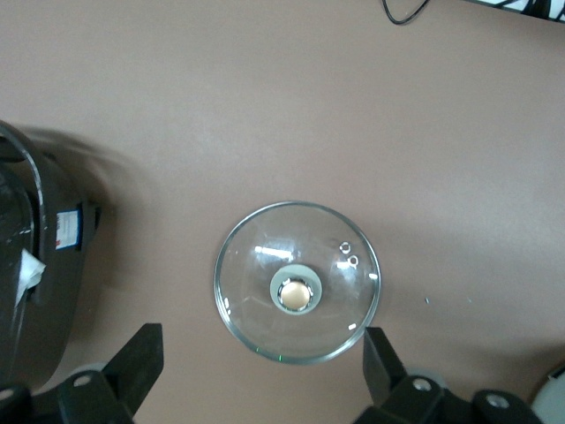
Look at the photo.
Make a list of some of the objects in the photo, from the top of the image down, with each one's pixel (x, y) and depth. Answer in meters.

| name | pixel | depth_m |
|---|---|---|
| black plastic bin | [45, 216] | 0.368 |
| glass pot lid | [296, 282] | 0.442 |

